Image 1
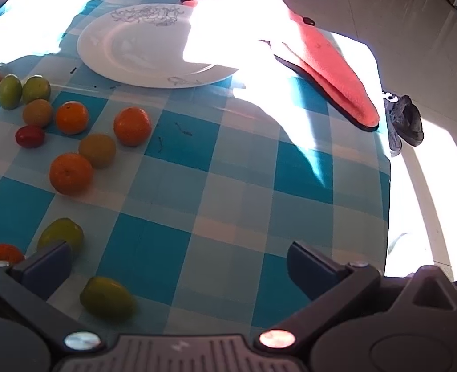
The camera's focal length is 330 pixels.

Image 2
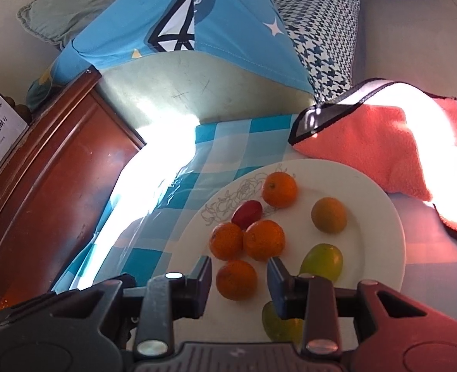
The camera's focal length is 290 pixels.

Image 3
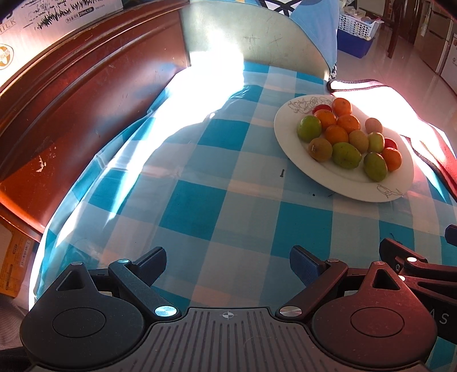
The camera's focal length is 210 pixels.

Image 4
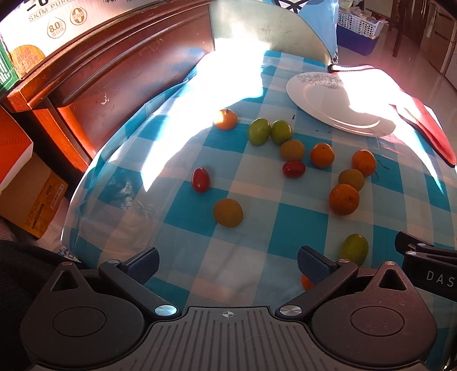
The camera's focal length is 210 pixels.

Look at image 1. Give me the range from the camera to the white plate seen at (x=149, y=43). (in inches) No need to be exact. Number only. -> 14
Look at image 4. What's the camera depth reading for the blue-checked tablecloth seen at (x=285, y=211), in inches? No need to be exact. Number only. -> 9
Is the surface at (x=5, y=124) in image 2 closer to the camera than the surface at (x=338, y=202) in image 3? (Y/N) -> N
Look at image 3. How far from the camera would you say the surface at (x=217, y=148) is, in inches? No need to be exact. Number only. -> 10
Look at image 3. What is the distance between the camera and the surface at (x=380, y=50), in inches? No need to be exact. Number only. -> 55
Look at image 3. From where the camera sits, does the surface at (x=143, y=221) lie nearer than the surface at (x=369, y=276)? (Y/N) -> N
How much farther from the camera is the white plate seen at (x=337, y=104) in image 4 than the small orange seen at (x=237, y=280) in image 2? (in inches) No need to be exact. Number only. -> 4
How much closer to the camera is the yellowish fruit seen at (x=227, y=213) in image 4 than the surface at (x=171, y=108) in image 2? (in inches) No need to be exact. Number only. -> 9
